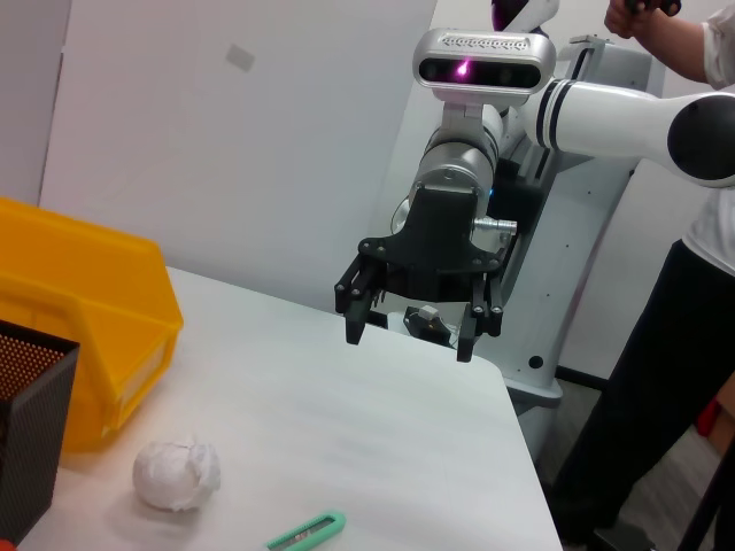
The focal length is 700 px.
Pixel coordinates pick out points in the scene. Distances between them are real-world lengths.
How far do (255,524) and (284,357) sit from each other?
0.855 ft

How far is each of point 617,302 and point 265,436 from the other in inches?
113.83

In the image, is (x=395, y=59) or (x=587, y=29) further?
(x=587, y=29)

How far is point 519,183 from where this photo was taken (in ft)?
6.992

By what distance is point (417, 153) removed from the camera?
2713 mm

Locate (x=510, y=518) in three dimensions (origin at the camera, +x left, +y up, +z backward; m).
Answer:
(-0.118, -0.188, -0.551)

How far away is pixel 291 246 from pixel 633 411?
996mm

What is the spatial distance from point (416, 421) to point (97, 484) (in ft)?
0.991

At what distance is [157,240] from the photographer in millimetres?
889

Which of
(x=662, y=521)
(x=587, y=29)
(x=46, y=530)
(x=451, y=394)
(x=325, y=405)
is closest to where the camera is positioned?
(x=46, y=530)

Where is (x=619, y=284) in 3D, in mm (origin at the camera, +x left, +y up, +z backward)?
(-1161, -25, -3146)

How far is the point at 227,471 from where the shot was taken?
50.2 centimetres

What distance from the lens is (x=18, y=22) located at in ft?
2.312

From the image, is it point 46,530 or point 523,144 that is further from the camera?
point 523,144

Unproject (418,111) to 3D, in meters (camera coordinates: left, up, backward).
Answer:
(-0.224, 0.635, -2.666)

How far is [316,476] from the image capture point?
0.527 meters

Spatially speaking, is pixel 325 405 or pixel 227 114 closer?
pixel 325 405

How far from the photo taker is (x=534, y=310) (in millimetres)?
2212

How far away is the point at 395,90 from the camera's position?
33.02 inches

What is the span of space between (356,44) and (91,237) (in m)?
0.417

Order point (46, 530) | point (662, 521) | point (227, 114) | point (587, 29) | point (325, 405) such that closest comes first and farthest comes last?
1. point (46, 530)
2. point (325, 405)
3. point (227, 114)
4. point (662, 521)
5. point (587, 29)

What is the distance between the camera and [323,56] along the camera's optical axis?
822 mm

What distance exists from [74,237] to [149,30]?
366mm
